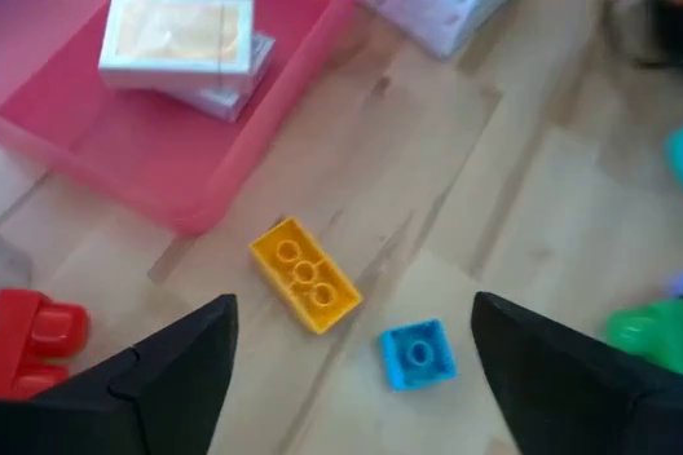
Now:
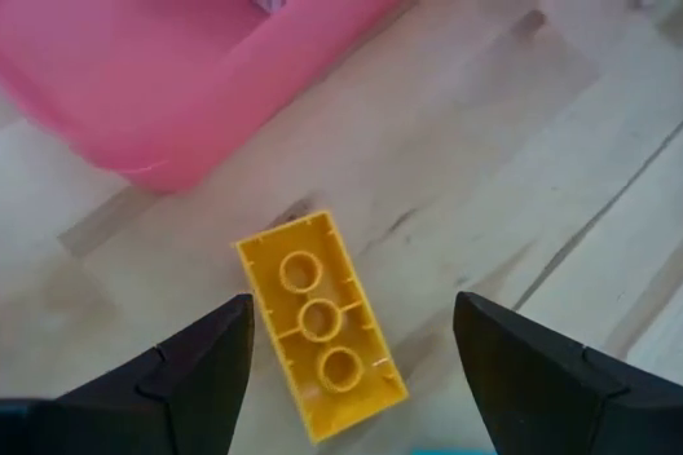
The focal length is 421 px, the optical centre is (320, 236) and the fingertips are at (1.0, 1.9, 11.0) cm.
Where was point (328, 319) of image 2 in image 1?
[309, 271]
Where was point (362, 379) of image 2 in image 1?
[336, 297]
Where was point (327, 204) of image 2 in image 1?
[293, 216]
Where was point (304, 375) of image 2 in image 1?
[305, 302]
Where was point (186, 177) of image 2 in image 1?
[213, 219]
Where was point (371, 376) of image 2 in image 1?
[340, 294]
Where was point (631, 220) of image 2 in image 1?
[470, 182]
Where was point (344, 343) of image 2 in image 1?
[321, 281]
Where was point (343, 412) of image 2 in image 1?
[330, 316]
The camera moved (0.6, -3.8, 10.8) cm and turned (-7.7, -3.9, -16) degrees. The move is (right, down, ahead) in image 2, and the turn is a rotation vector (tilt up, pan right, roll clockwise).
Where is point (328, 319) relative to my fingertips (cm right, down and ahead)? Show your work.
Match in image 1: (309, 271)
Lens distortion: small
With the camera's turn undone = (309, 271) rotated by (7.7, 3.9, 16) degrees = (336, 215)
Disparity in y = 215 - 319 = -104 px
Pixels from centre = 215 - 236 = -21 px
Depth = (focal length * move down - pixels from centre * move ahead) / disparity = (421 * (-3.8) - (-21) * 10.8) / (-104) = (-1599.8 - (-226.8)) / (-104) = -1373 / (-104) = 13.2 cm
Right of the camera = (x - centre x) * depth / focal length = (328 - 320) * 13.2 / 421 = 0.3 cm
Down from the camera = (y - centre y) * depth / focal length = (319 - 236) * 13.2 / 421 = 2.6 cm
Offset = (right, down, depth) - fingertips = (0.3, 2.6, 13.2) - (1.0, 1.9, 11.0) = (-0.7, 0.7, 2.2) cm
If I closed now, would that point be between the fingertips? no
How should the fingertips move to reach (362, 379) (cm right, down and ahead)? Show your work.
Match in image 1: (336, 297)
Lens distortion: small
With the camera's turn undone = (336, 297) rotated by (7.7, 3.9, 16) degrees = (355, 247)
Disparity in y = 247 - 379 = -132 px
Pixels from centre = 247 - 236 = 11 px
Depth = (focal length * move down - pixels from centre * move ahead) / disparity = (421 * (-3.8) - 11 * 10.8) / (-132) = (-1599.8 - 118.8) / (-132) = -1718.6 / (-132) = 13.0 cm
Right of the camera = (x - centre x) * depth / focal length = (362 - 320) * 13.0 / 421 = 1.3 cm
Down from the camera = (y - centre y) * depth / focal length = (379 - 236) * 13.0 / 421 = 4.4 cm
Offset = (right, down, depth) - fingertips = (1.3, 4.4, 13.0) - (1.0, 1.9, 11.0) = (0.3, 2.5, 2.0) cm
If I closed now, would that point be between the fingertips? no
